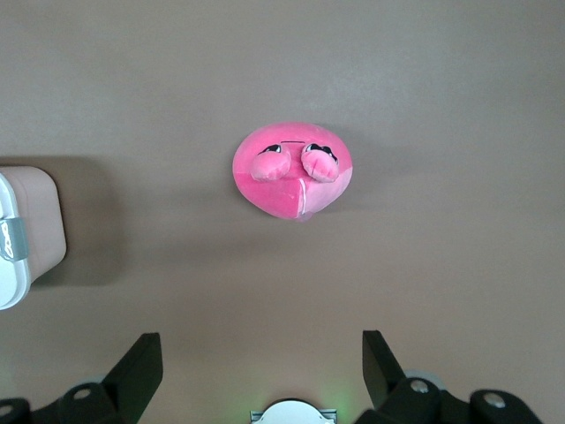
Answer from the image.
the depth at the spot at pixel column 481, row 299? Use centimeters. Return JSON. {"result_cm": 65.3}
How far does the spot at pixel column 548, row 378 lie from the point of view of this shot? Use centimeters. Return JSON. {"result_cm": 68.5}
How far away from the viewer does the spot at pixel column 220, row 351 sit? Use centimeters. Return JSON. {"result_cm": 70.5}
